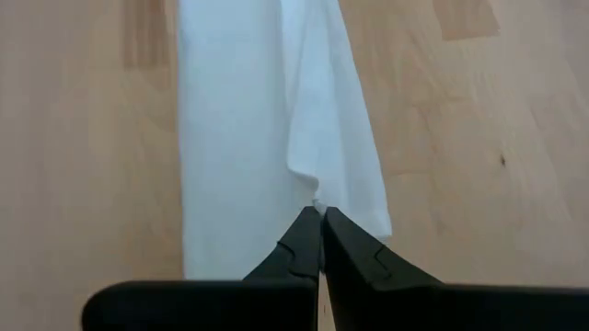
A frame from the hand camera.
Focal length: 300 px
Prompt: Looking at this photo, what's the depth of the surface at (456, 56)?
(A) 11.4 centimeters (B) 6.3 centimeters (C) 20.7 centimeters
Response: C

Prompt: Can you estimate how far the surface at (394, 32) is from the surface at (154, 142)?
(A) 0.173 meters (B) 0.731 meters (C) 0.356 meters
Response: A

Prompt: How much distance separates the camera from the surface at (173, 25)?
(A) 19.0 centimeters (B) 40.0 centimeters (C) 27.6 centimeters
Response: A

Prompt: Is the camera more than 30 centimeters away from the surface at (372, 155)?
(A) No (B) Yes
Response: A

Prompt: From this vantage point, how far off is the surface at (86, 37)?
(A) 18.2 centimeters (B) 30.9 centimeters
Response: A

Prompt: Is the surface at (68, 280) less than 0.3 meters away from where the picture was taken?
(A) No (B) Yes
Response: B

